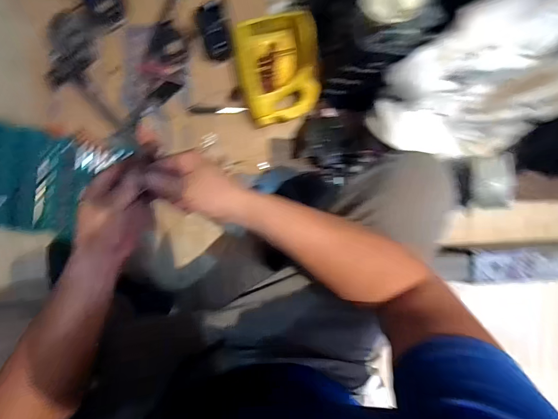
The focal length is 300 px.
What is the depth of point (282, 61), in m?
0.671
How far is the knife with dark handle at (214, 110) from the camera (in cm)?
75.6
